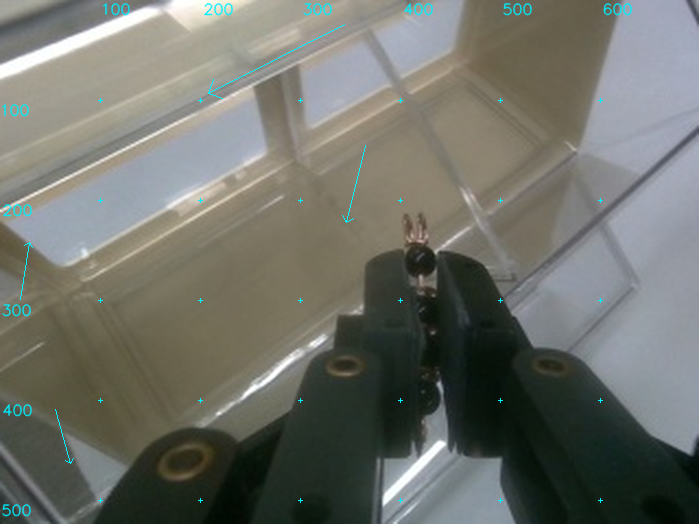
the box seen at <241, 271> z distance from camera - 0.220 metres
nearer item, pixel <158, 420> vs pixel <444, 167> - Pixel <158, 420>
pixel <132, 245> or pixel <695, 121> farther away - Pixel <132, 245>
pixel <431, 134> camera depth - 0.259 metres
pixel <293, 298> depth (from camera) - 0.215 metres
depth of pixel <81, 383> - 0.196 metres
